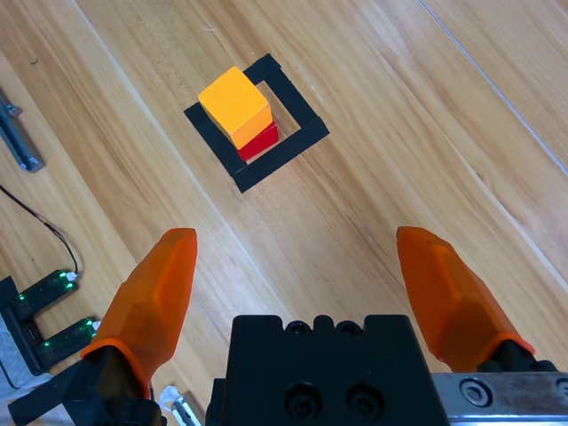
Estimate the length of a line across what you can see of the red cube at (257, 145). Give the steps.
Real size ≈ 4.3 cm
Edges: (242, 159), (277, 129)
Apparent size = √((277 - 242)² + (159 - 129)²) = 46 px
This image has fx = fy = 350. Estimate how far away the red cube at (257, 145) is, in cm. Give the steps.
Distance from the camera = focal length × real size / apparent size = 350 × 4.3 / 46 = 32.7 cm
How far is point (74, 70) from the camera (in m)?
0.352
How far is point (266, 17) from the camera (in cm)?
35.0
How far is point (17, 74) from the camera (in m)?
0.354
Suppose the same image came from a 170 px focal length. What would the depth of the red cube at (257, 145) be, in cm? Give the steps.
Distance from the camera = focal length × real size / apparent size = 170 × 4.3 / 46 = 15.9 cm
